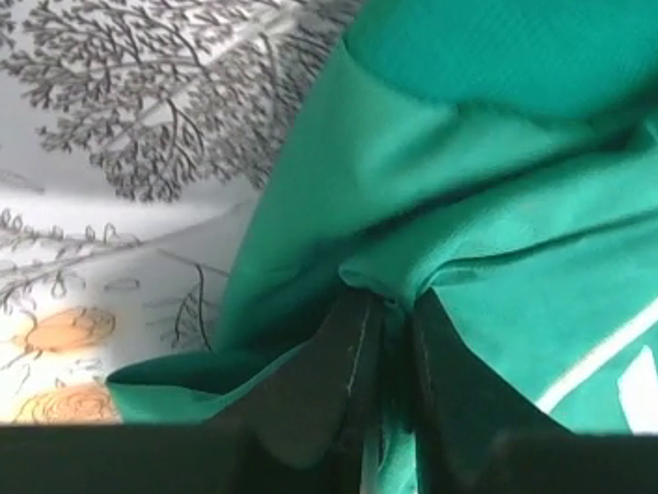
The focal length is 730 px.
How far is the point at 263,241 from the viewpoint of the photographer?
139 millimetres

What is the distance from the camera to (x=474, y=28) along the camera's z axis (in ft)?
0.355

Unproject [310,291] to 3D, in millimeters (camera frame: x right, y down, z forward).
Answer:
(-3, 9, 144)

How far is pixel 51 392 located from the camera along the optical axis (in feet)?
0.630

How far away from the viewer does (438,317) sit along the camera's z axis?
119 mm

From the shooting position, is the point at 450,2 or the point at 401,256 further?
the point at 401,256

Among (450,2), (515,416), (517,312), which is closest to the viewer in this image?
(515,416)

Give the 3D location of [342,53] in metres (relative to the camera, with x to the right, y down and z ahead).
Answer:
(0.002, -0.031, 0.115)

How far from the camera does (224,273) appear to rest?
16.7 centimetres

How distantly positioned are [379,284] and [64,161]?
58 millimetres

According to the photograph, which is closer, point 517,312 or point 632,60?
point 632,60

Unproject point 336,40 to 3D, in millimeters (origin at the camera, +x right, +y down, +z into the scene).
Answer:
(1, -34, 119)

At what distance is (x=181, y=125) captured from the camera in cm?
12.6

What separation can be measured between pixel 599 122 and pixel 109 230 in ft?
0.313

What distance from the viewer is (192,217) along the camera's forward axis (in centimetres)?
14.8

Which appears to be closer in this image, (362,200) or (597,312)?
(362,200)

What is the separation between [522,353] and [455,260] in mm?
42

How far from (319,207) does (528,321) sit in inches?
2.47

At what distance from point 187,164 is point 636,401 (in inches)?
6.32

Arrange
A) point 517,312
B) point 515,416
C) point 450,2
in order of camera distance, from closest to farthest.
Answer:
1. point 515,416
2. point 450,2
3. point 517,312

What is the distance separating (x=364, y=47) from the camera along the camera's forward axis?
0.368ft

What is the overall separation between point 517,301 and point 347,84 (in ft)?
0.223

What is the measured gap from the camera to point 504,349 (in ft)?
0.553
